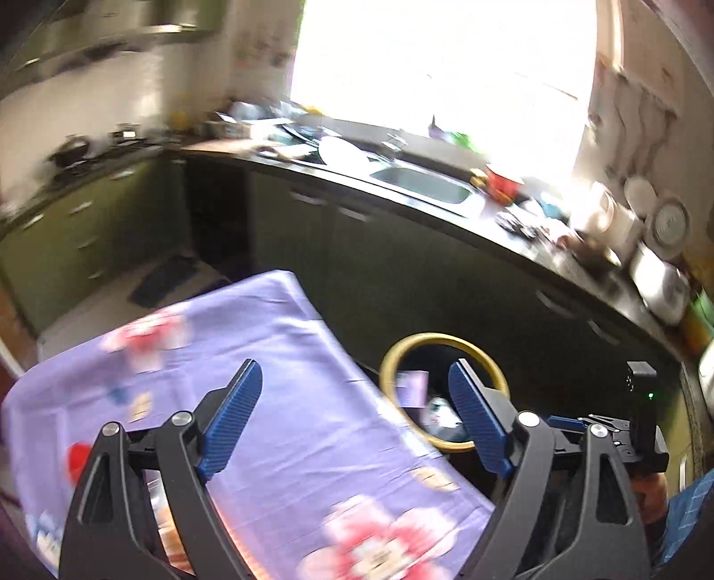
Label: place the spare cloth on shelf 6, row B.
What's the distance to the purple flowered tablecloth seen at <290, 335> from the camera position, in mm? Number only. 398
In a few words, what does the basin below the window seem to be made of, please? Shiny metal, likely steel
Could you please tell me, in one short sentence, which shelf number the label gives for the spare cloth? The label gives shelf 6.
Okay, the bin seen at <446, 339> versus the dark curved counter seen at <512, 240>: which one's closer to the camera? bin
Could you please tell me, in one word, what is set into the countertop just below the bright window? Sink
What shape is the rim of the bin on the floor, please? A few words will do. Round, like a ring
